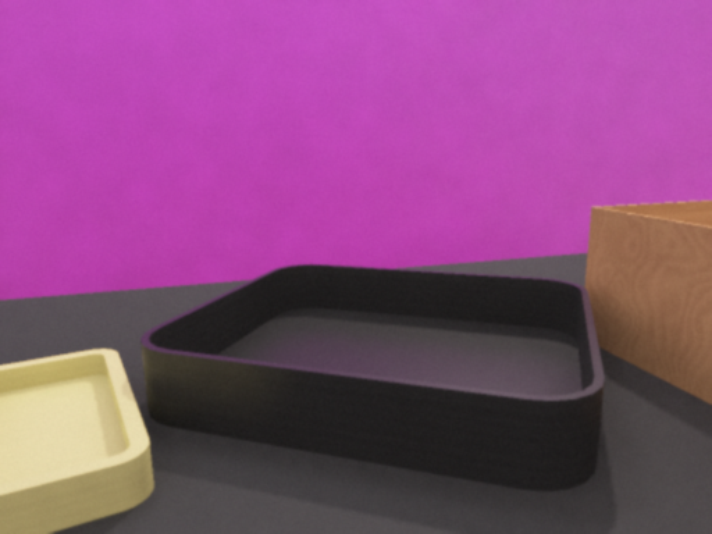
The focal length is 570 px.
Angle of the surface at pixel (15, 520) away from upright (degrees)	0 degrees
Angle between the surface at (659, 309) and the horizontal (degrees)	90 degrees
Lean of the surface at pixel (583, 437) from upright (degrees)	0 degrees
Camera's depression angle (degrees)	13 degrees
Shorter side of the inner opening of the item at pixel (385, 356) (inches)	5.7 inches
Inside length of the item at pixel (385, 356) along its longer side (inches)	6.6 inches
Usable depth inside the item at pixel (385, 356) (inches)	1.1 inches
